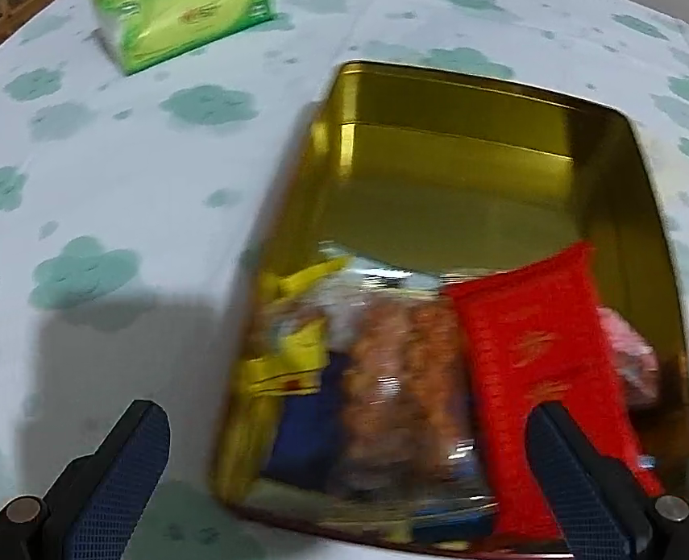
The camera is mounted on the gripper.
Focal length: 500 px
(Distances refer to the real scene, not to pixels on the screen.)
| Euclidean pixel (476, 47)–pixel (230, 325) | 12 in |
| pixel (517, 518) vs pixel (383, 209) farther | pixel (383, 209) |
| pixel (129, 330) or pixel (476, 47) nearer camera | pixel (129, 330) |
| line length pixel (129, 330) to pixel (565, 188) | 10 in |
